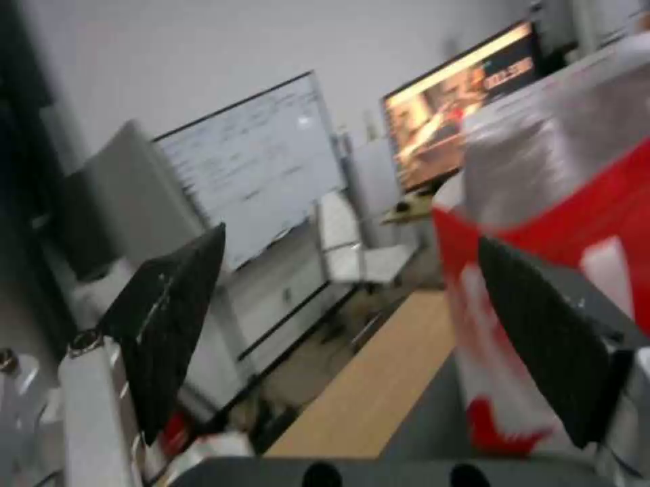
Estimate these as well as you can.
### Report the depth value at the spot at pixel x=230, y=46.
From the viewpoint of this photo, the spot at pixel x=230, y=46 is 294 cm away.

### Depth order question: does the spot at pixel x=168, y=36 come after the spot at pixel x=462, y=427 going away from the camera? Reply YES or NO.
YES

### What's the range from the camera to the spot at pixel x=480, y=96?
The camera is separated from the spot at pixel x=480, y=96 by 134 cm.

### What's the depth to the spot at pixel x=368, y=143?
The camera depth at the spot at pixel x=368, y=143 is 369 cm.

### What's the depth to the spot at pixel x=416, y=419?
The distance from the camera to the spot at pixel x=416, y=419 comes out to 57 cm.

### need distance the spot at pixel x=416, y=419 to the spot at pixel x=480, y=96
The segment joining the spot at pixel x=416, y=419 and the spot at pixel x=480, y=96 has a length of 113 cm.

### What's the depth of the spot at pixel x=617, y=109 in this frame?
The spot at pixel x=617, y=109 is at a depth of 42 cm.

